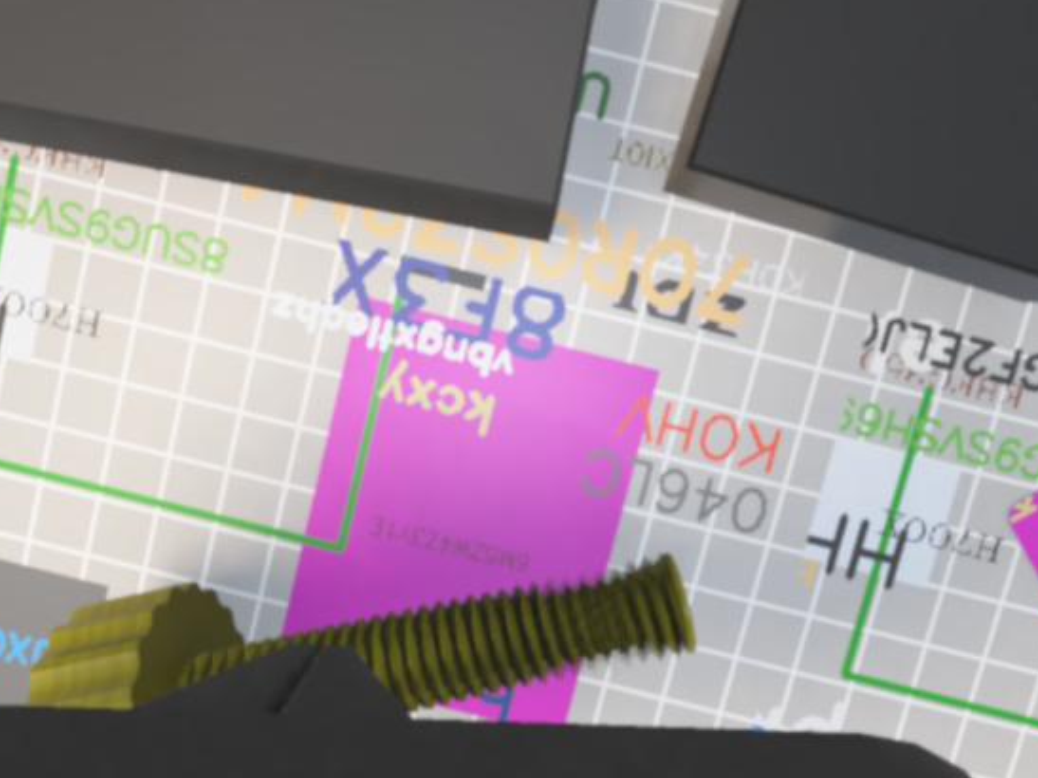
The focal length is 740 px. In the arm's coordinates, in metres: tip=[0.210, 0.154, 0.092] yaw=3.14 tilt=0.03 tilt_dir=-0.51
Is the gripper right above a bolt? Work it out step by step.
Bolt: at (403, 651)
Going straight down, the gripper lands at: (350, 641)
Error right in the image ~ 0.008 m
Error up in the image ~ 0.000 m
Image right, in the arm's axes = (cos(yaw), sin(yaw)) = (cos(3.14), sin(3.14)) = (-1.000, 0.002)
Image up, in the arm's axes = (-sin(yaw), cos(yaw)) = (-0.002, -1.000)
Move = error right * image right + error up * image up = 0.008 * (-1.000, 0.002) + 0.000 * (-0.002, -1.000) = (-0.008, 0.000) m
Goal = tip + move = (0.210, 0.154) + (-0.008, 0.000) = (0.202, 0.154) m
Distance to move = sqrt((-0.008)**2 + 0.000**2) = 0.008 m
Lined up (within 0.02 m)? 0.008 < 0.02, so yes
